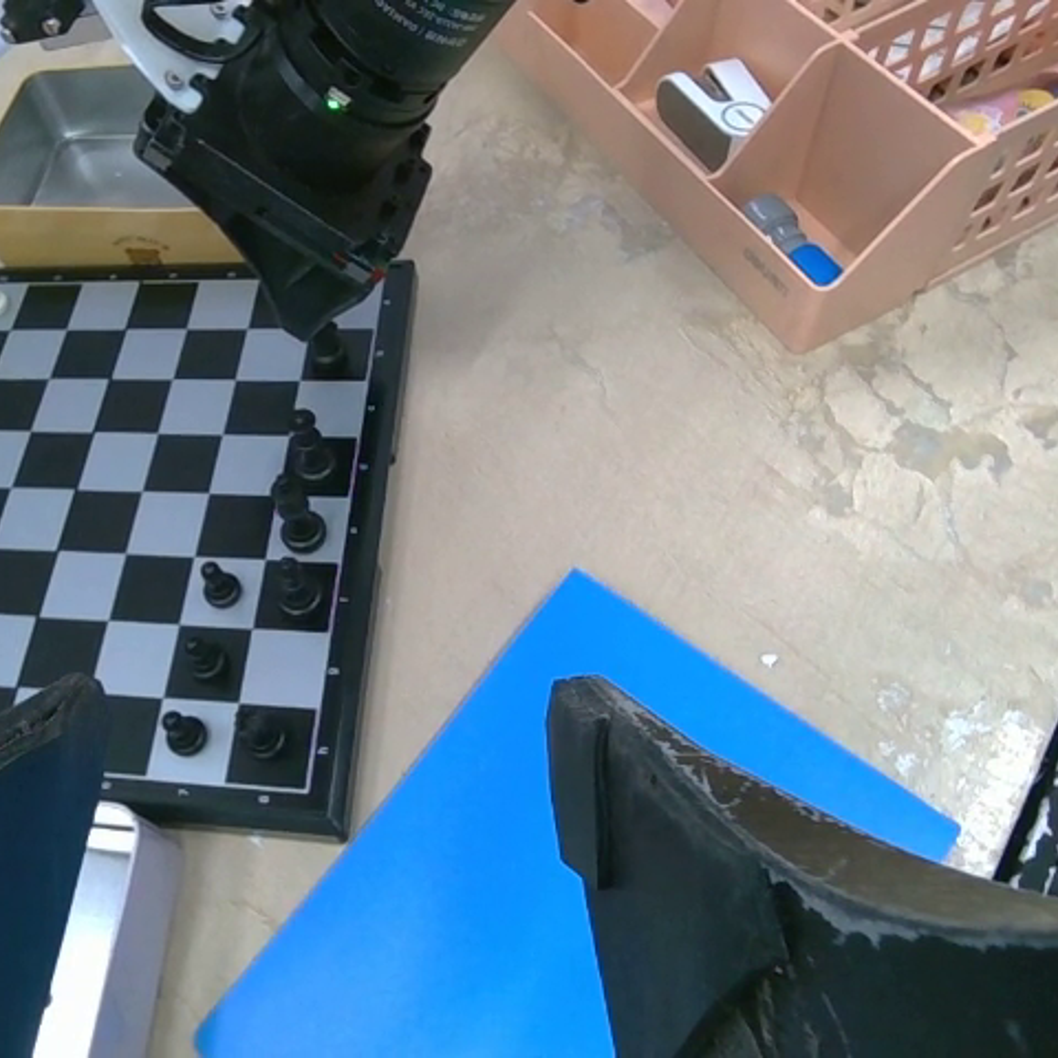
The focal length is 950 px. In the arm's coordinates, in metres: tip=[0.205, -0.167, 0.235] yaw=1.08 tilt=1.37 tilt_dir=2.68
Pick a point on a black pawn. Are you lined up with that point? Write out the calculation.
Black pawn: pixel (184, 728)
Going straight down, the gripper lands at: (454, 918)
Error right in the picture ≈ -0.098 m
Error up in the picture ≈ 0.067 m
Picture right, in the arm's axes = (cos(yaw), sin(yaw)) = (cos(1.08), sin(1.08)) = (0.471, 0.882)
Picture up, in the arm's axes = (-sin(yaw), cos(yaw)) = (-0.882, 0.471)
Move = error right × picture right + error up × picture up = -0.098 × (0.471, 0.882) + 0.067 × (-0.882, 0.471) = (-0.105, -0.055) m
Target = tip + move = (0.205, -0.167) + (-0.105, -0.055) = (0.100, -0.222) m
Length of the move = √((-0.105)² + (-0.055)²) = 0.119 m
Lined up (within 0.02 m)? 0.119 ≥ 0.02, so no
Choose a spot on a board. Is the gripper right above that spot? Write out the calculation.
Board: pixel (91, 490)
Going straight down, the gripper lands at: (454, 918)
Error right in the picture ≈ -0.157 m
Error up in the picture ≈ 0.183 m
Picture right, in the arm's axes = (cos(yaw), sin(yaw)) = (cos(1.08), sin(1.08)) = (0.471, 0.882)
Picture up, in the arm's axes = (-sin(yaw), cos(yaw)) = (-0.882, 0.471)
Move = error right × picture right + error up × picture up = -0.157 × (0.471, 0.882) + 0.183 × (-0.882, 0.471) = (-0.235, -0.052) m
Target = tip + move = (0.205, -0.167) + (-0.235, -0.052) = (-0.030, -0.219) m
Length of the move = √((-0.235)² + (-0.052)²) = 0.241 m
Lined up (within 0.02 m)? 0.241 ≥ 0.02, so no
